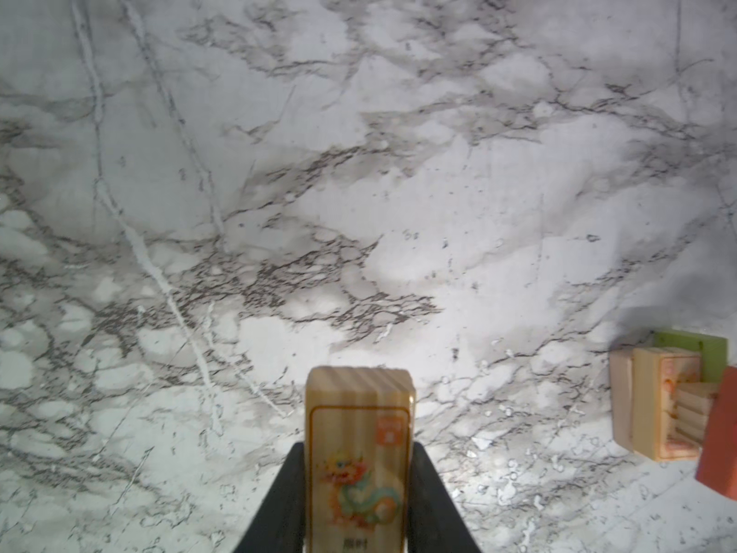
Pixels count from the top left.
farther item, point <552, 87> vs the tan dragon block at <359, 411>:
Point <552, 87>
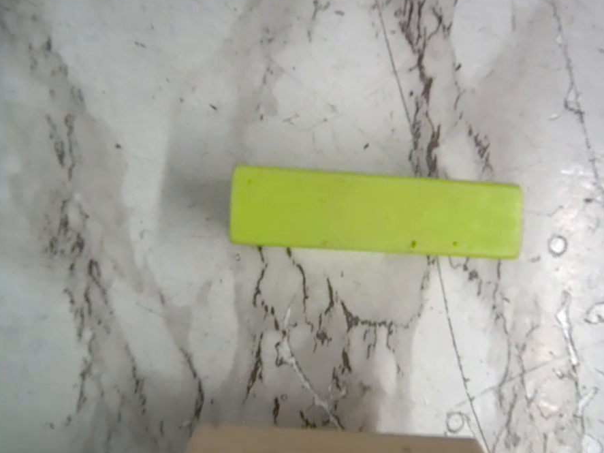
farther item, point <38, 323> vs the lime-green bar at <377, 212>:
Point <38, 323>
